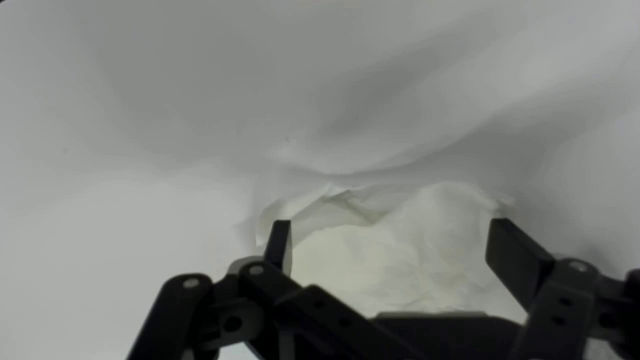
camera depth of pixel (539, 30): 154 millimetres
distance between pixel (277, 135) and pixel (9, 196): 136 millimetres
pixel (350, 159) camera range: 171 millimetres
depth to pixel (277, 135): 168 millimetres
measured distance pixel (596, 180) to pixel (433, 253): 82 millimetres
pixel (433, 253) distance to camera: 181 millimetres
